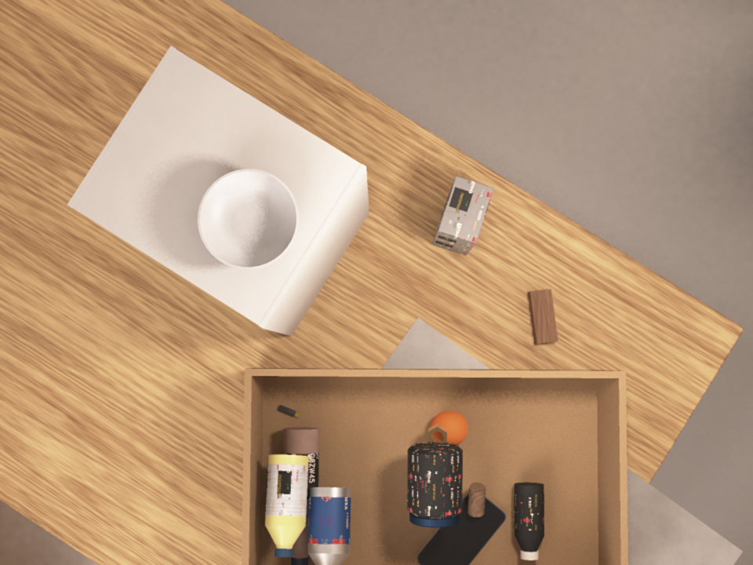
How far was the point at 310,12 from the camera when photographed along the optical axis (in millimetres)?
2676

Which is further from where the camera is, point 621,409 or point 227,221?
point 621,409

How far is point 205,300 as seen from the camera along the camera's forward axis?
182.5 centimetres

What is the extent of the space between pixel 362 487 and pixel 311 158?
659mm

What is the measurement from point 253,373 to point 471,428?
40.5 centimetres

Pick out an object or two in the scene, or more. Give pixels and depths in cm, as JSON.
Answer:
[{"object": "cylinder", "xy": [476, 499], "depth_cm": 174.5}, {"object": "bottle", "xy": [529, 518], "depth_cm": 174.2}]

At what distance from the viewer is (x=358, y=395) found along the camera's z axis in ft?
5.931

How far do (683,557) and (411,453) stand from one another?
52.5cm

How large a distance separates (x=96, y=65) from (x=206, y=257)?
650mm

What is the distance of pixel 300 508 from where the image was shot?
167.3cm

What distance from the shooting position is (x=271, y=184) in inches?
54.01

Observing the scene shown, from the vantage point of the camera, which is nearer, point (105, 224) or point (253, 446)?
point (105, 224)

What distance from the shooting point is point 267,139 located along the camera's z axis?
1396mm

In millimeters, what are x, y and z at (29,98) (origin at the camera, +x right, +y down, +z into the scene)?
(-615, -326, 1852)

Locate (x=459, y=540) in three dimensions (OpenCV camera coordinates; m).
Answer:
(0.141, 0.439, 1.781)

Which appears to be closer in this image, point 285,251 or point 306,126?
point 285,251

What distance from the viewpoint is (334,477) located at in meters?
1.797

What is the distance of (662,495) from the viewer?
179.7 cm
